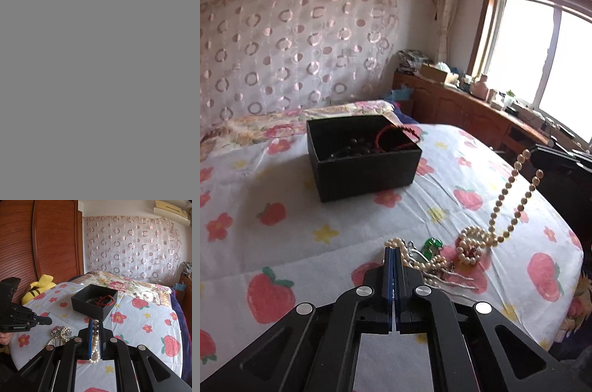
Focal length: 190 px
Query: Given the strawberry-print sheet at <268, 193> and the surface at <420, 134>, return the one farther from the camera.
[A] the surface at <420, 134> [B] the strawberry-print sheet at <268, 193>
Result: A
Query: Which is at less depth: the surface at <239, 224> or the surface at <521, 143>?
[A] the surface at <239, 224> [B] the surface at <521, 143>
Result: A
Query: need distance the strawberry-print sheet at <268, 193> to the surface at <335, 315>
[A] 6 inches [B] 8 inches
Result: B
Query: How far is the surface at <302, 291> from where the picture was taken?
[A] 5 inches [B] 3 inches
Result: A
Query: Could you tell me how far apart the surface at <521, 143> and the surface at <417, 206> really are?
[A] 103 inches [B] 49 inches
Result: B
